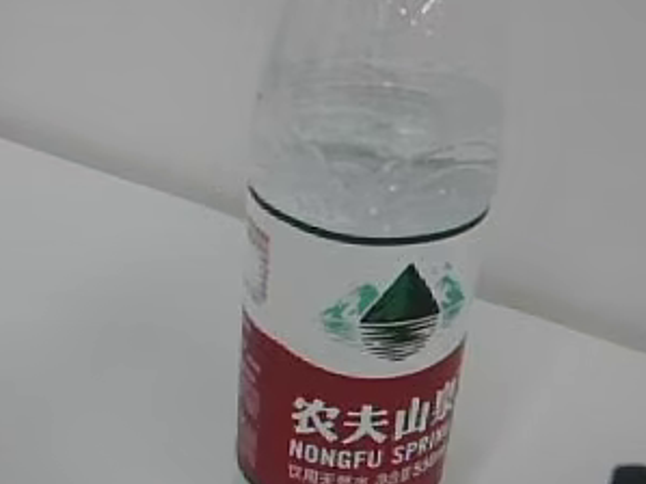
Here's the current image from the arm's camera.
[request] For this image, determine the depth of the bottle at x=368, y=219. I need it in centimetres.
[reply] approximately 25.1 centimeters
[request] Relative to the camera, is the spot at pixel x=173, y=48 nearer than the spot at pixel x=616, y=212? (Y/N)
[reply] N
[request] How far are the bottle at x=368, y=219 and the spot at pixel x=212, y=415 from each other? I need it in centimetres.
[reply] approximately 15.8 centimeters
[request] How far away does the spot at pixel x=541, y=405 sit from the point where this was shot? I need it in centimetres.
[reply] approximately 40.9 centimeters
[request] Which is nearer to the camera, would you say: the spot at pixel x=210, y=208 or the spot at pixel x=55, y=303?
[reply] the spot at pixel x=55, y=303
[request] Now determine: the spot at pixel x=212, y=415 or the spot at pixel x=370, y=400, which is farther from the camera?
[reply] the spot at pixel x=212, y=415
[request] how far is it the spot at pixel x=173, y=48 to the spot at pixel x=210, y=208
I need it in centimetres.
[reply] approximately 8.4 centimeters
